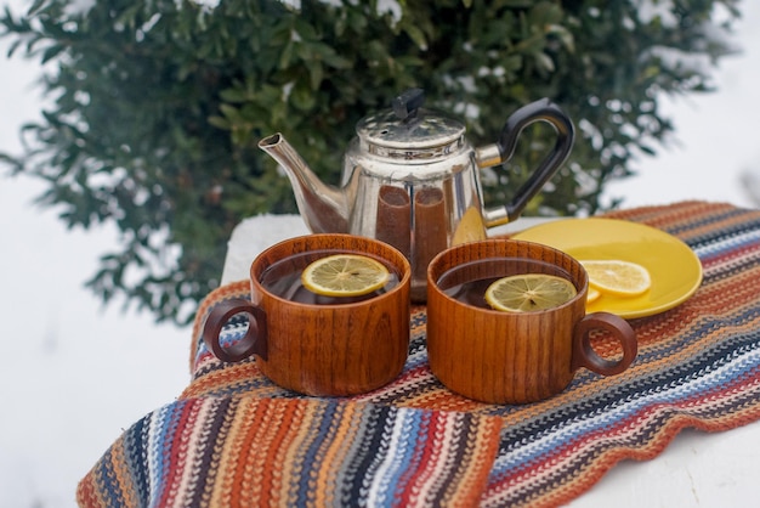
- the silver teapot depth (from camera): 100.1 centimeters
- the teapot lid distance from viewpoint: 100.9 centimeters
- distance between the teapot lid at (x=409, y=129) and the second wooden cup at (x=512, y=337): 20.3 centimeters
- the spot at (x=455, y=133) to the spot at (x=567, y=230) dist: 17.2 centimeters
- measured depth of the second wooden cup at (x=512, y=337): 87.8 centimeters
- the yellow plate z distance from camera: 110.5 centimeters
